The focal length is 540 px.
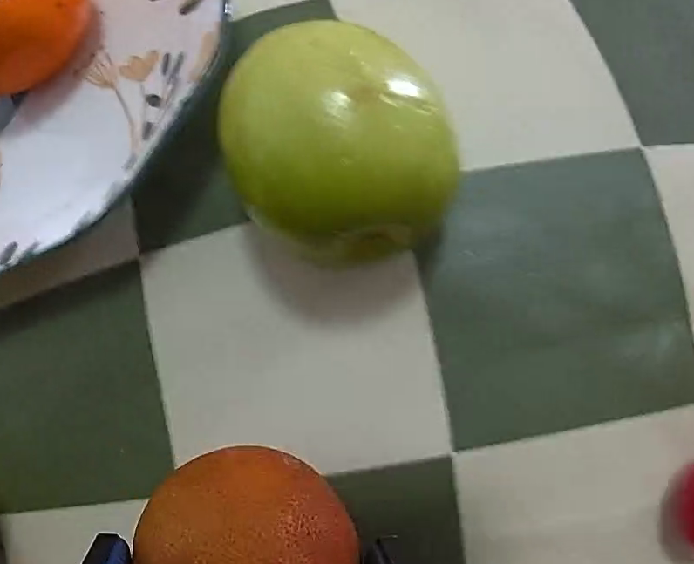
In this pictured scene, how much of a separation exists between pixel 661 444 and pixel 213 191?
0.151 metres

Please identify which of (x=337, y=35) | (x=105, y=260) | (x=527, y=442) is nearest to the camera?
(x=337, y=35)

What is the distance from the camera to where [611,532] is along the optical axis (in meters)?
0.127

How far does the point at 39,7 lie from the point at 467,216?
146mm

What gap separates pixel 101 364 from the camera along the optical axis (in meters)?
0.156

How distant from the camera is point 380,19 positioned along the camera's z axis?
164 mm

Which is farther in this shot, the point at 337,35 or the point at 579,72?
the point at 579,72

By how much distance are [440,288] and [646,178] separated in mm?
76

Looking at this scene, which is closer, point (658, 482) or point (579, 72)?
point (658, 482)

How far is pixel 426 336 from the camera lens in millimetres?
144

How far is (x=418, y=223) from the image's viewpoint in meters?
0.119

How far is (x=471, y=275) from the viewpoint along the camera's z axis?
146mm

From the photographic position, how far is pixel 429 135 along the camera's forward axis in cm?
11.1

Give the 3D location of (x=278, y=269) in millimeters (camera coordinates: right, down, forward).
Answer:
(-19, -4, 153)

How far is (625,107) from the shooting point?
149 mm

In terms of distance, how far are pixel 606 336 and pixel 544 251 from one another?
1.13 inches

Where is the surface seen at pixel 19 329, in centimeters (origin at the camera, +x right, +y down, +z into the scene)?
(-11.3, 1.2, 16.3)

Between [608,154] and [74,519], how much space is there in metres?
0.206

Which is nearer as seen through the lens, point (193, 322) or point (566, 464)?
point (566, 464)

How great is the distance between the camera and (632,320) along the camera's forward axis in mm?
138

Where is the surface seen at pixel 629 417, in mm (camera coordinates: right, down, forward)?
(81, 32, 133)

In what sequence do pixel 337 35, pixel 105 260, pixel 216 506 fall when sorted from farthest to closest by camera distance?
pixel 105 260
pixel 337 35
pixel 216 506
